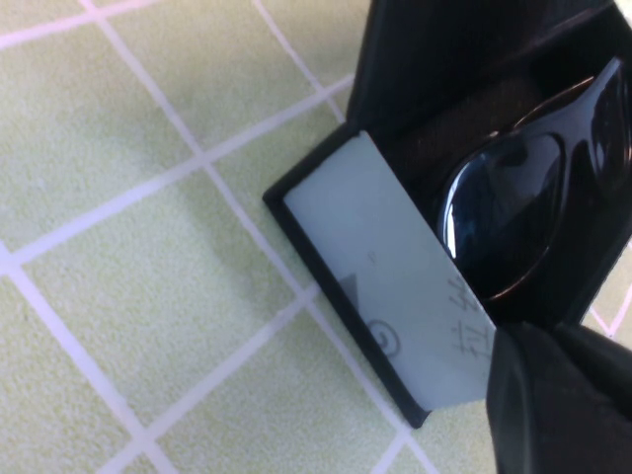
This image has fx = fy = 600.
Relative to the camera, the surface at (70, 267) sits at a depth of 11 cm.
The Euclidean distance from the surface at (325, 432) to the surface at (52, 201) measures 7 cm.
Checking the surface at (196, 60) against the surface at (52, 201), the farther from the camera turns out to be the surface at (196, 60).
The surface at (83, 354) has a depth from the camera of 11 cm.
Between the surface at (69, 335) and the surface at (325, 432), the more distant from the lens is the surface at (325, 432).
